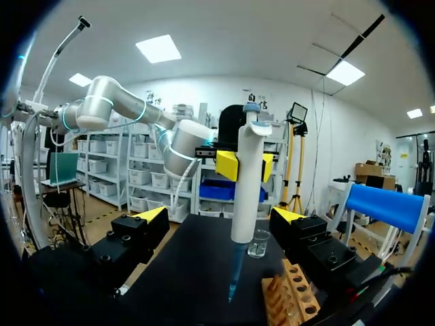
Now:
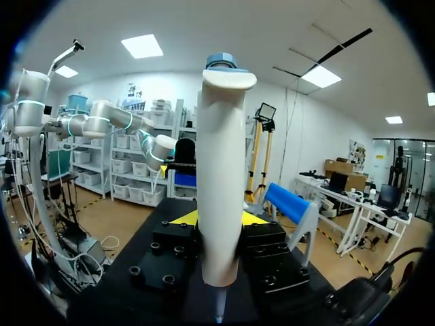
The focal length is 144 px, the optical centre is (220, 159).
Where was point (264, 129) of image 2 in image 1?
[295, 133]
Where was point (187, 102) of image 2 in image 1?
[211, 108]
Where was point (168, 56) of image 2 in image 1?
[186, 60]
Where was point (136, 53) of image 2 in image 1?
[152, 57]
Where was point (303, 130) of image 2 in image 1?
[332, 133]
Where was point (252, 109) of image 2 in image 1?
[281, 112]
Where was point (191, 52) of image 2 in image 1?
[211, 54]
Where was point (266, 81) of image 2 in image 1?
[291, 83]
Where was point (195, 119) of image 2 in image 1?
hidden
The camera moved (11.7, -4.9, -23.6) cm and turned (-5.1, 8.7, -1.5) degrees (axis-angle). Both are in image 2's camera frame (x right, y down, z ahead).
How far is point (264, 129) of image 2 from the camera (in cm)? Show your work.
Same point in image 1: (295, 133)
Lens distortion: too large to triangulate
Depth by eye: about 235.2 cm
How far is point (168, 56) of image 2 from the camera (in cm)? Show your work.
Same point in image 1: (186, 60)
Lens distortion: too large to triangulate
Depth by eye: about 189.9 cm
